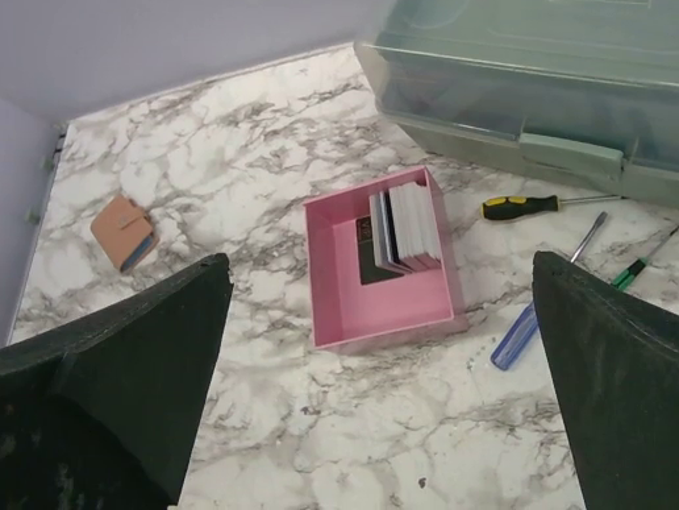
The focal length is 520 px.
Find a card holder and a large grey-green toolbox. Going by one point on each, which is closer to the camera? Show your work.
Card holder: pixel (121, 232), depth ≈ 75.4 cm
Large grey-green toolbox: pixel (605, 36), depth ≈ 38.6 cm
Depths: 38.6 < 75.4
Closer: large grey-green toolbox
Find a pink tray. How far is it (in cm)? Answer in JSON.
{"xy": [342, 306], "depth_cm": 60.5}
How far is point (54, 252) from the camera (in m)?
0.817
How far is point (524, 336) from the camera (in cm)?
51.7
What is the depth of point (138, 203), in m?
0.793
